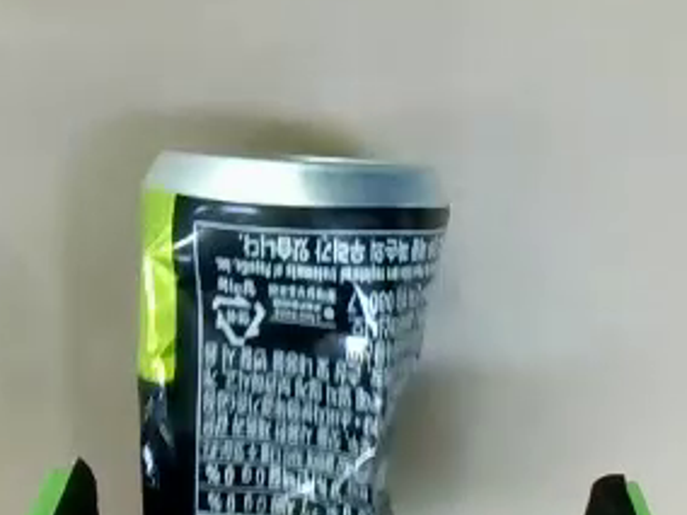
Operator: How far is pixel column 122, row 494 from pixel column 301, row 61, in metres?
Robot: 0.095m.
Operator: How far back from the lens is pixel column 337, row 397, in metres?
Robot: 0.140m.
Operator: I'd like the distance from the camera to pixel column 504, row 22. (in metres)
Robot: 0.172m.
